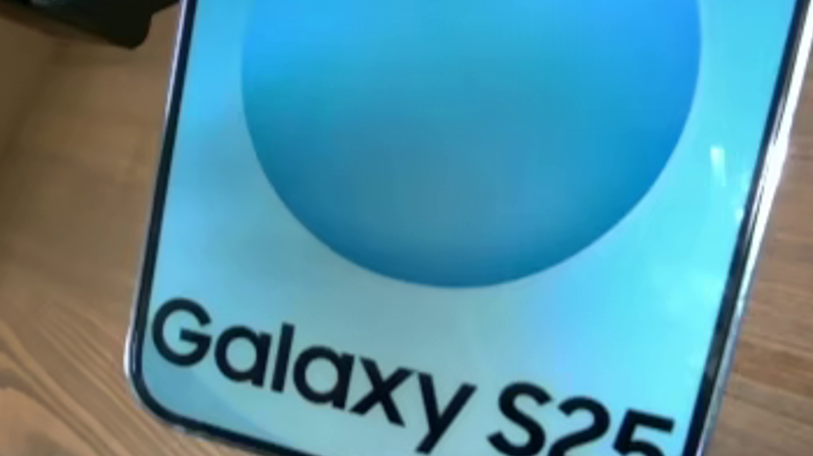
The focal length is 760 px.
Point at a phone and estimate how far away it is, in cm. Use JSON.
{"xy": [499, 26], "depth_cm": 8.2}
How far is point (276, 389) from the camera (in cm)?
9.1
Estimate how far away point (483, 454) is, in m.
0.083
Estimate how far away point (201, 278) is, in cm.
9.5
